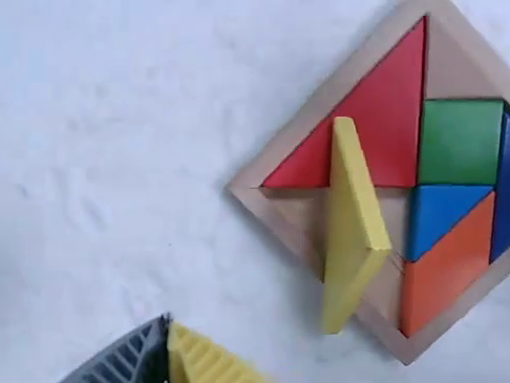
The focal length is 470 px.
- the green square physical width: 3.4 cm.
